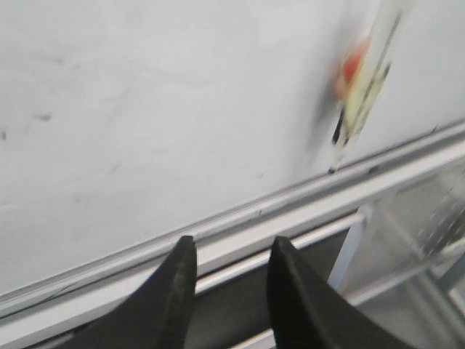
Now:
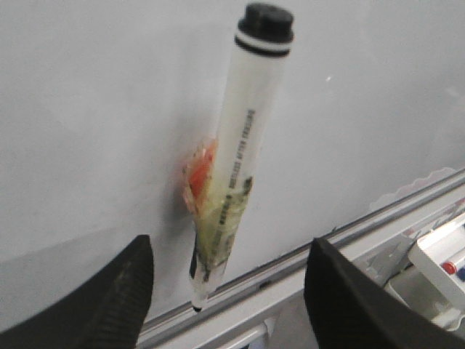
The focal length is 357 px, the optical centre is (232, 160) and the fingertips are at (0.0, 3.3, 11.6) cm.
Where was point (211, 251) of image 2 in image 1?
[353, 120]
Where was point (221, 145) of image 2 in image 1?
[374, 39]
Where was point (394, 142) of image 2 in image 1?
out of view
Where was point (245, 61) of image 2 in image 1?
out of view
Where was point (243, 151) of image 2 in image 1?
[389, 47]
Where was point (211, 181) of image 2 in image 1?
[363, 66]
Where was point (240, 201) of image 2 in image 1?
[379, 85]
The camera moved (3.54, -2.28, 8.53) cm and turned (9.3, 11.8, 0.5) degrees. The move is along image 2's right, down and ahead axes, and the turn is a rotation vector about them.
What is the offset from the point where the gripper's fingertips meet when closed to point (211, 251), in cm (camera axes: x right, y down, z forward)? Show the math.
In image 1: (353, 120)
Lens distortion: small
With the camera's turn undone = (353, 120) rotated by (-9.3, -11.8, -0.5) degrees = (275, 178)
Shift in y = 178 - 251 = -73 px
Pixels from centre = 178 - 160 = 18 px
Depth = (focal length * move down - pixels from centre * move ahead) / shift = (357 * (-2.28) - 18 * 8.53) / (-73) = (-813.96 - 153.54) / (-73) = -967.5 / (-73) = 13.3 cm
Right of the camera = (x - centre x) * depth / focal length = (211 - 232) * 13.3 / 357 = -0.8 cm
Down from the camera = (y - centre y) * depth / focal length = (251 - 160) * 13.3 / 357 = 3.4 cm
From the fingertips = (right, down, depth) - fingertips = (-0.8, 3.4, 13.3) - (0.0, 3.3, 11.6) = (-0.8, 0.1, 1.7) cm
If I closed now, would that point be between the fingertips? no
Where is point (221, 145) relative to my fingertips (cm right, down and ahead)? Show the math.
In image 1: (374, 39)
Lens distortion: small
With the camera's turn undone = (374, 39) rotated by (-9.3, -11.8, -0.5) degrees = (290, 105)
Shift in x = 290 - 221 = 69 px
Pixels from centre = 290 - 232 = 58 px
Depth = (focal length * move right - pixels from centre * move ahead) / shift = (357 * 3.54 - 58 * 8.53) / 69 = (1263.78 - 494.74) / 69 = 769.04 / 69 = 11.1 cm
Right of the camera = (x - centre x) * depth / focal length = (221 - 232) * 11.1 / 357 = -0.3 cm
Down from the camera = (y - centre y) * depth / focal length = (145 - 160) * 11.1 / 357 = -0.5 cm
From the fingertips = (right, down, depth) - fingertips = (-0.3, -0.5, 11.1) - (0.0, 3.3, 11.6) = (-0.3, -3.8, -0.5) cm
If I closed now, would that point be between the fingertips? no
